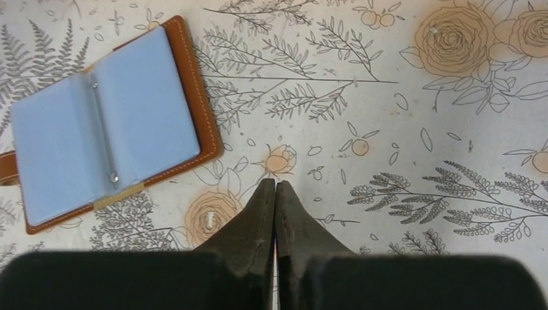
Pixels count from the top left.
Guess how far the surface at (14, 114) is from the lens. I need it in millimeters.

274 mm

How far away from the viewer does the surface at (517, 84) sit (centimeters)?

19 cm

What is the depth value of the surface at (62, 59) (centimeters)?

29 cm

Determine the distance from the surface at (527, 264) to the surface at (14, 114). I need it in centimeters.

33 cm

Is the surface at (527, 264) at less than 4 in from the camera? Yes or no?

no

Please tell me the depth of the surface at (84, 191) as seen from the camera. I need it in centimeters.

25 cm

